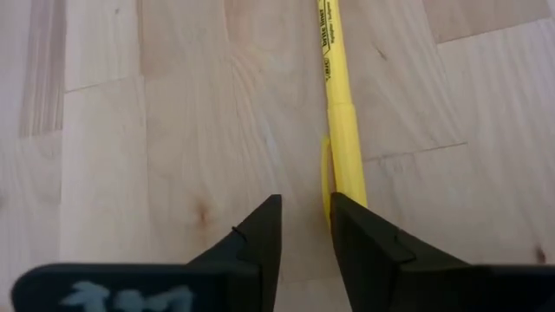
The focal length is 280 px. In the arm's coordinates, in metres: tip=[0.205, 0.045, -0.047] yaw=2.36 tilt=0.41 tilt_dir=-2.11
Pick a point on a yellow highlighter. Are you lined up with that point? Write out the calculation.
Yellow highlighter: pixel (342, 113)
Where the gripper would land: (306, 201)
Error right in the picture ≈ 0.016 m
Error up in the picture ≈ 0.037 m
Picture right, in the arm's axes = (cos(yaw), sin(yaw)) = (cos(2.36), sin(2.36)) = (-0.710, 0.704)
Picture up, in the arm's axes = (-sin(yaw), cos(yaw)) = (-0.704, -0.710)
Move = error right × picture right + error up × picture up = 0.016 × (-0.710, 0.704) + 0.037 × (-0.704, -0.710) = (-0.037, -0.015) m
New position = tip + move = (0.205, 0.045) + (-0.037, -0.015) = (0.168, 0.030) m
Length of the move = √((-0.037)² + (-0.015)²) = 0.040 m
Lined up (within 0.02 m)? 0.040 ≥ 0.02, so no
